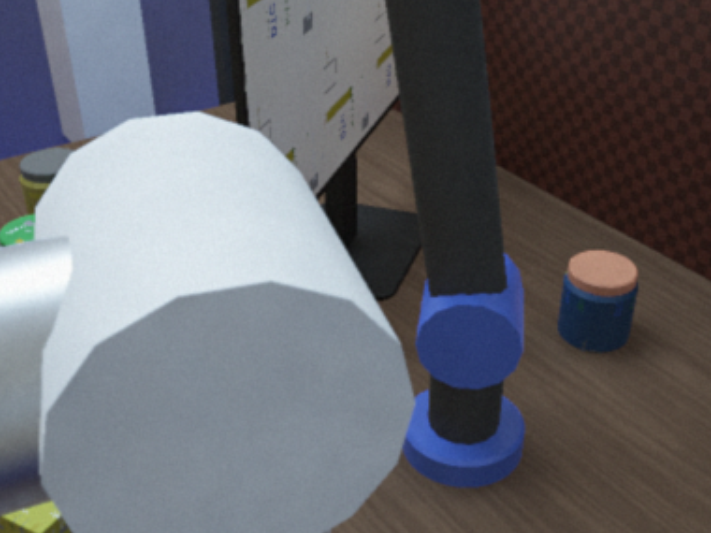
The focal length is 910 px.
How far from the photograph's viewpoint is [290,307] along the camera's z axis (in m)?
0.216

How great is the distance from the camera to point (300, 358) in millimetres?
225

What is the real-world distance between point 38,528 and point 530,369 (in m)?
0.530

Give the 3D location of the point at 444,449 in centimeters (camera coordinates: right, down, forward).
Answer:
(8.4, 17.4, 86.0)

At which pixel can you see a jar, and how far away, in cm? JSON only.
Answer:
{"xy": [597, 302], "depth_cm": 99.6}

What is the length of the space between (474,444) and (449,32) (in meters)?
0.399

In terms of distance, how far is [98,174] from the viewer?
269mm

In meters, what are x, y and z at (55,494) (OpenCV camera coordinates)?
(-0.073, 0.055, 0.224)

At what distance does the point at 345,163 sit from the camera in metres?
1.121

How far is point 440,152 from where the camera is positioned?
70.8cm

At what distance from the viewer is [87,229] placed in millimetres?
247

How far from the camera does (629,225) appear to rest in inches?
49.24

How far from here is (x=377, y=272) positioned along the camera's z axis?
1170 millimetres

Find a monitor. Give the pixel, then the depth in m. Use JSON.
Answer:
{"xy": [315, 30], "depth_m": 0.951}
